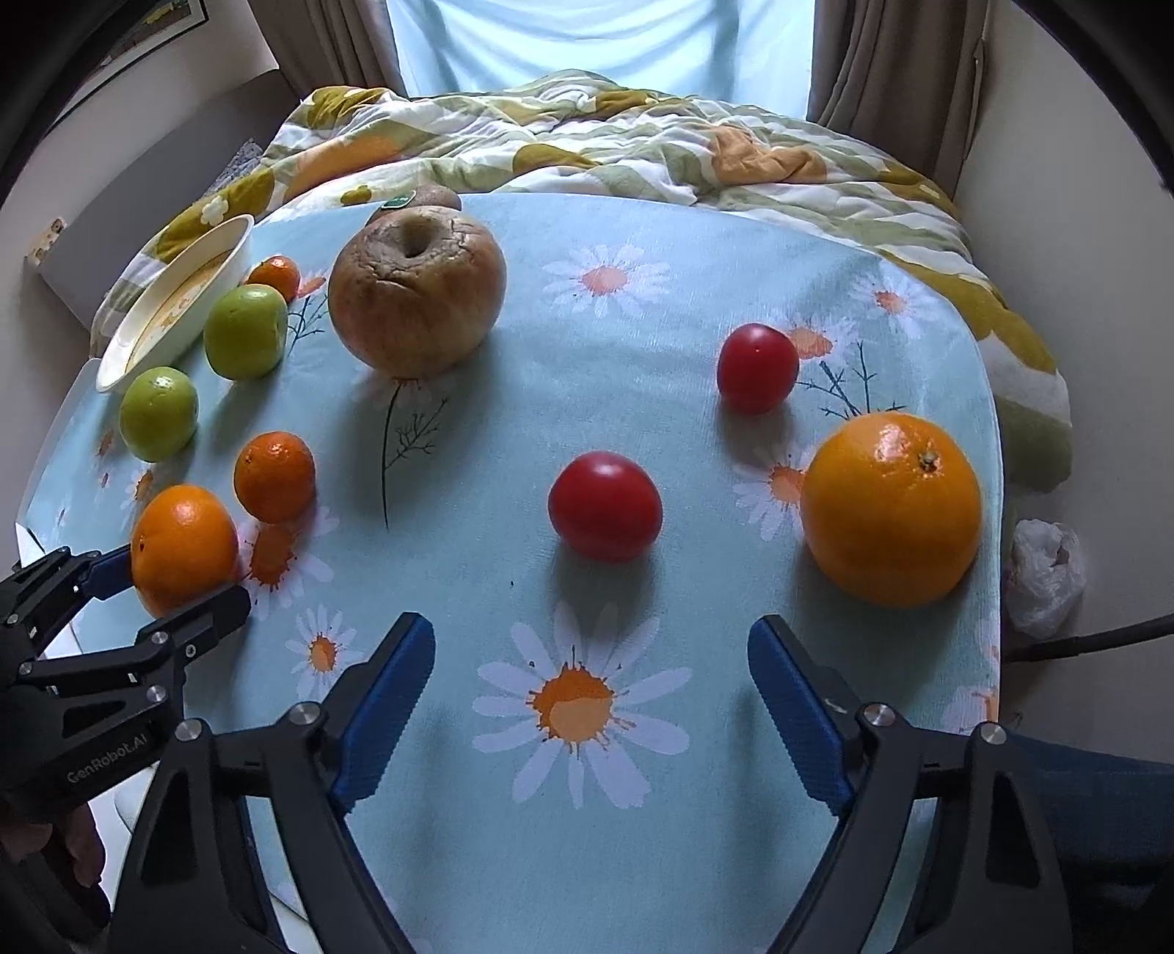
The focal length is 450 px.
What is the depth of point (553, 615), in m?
0.136
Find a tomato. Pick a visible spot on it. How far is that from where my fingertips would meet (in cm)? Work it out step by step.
Where the fingertips would meet: at (591, 625), depth ≈ 12.9 cm
Tomato: at (604, 505), depth ≈ 12.5 cm
Forward = object depth − fingertip depth = 12.5 − 12.9 = -0.4 cm
Right of the fingertips ≈ 0.4 cm
Down from the fingertips ≈ -3.5 cm
Total distance = √(forward² + right² + down²) = √((-0.4)² + 0.4² + (-3.5)²) = 3.5 cm
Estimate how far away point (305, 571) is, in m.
0.148
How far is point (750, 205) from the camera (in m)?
0.541
